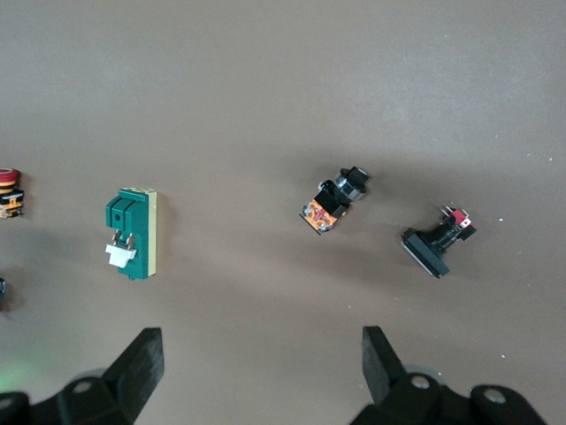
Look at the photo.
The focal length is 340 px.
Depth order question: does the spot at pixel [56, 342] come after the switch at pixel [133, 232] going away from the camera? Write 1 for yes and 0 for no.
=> 1
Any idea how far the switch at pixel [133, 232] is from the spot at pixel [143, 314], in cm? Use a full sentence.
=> The straight-line distance between the switch at pixel [133, 232] and the spot at pixel [143, 314] is 15.5 centimetres.
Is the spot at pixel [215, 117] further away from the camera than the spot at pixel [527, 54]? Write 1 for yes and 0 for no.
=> 1
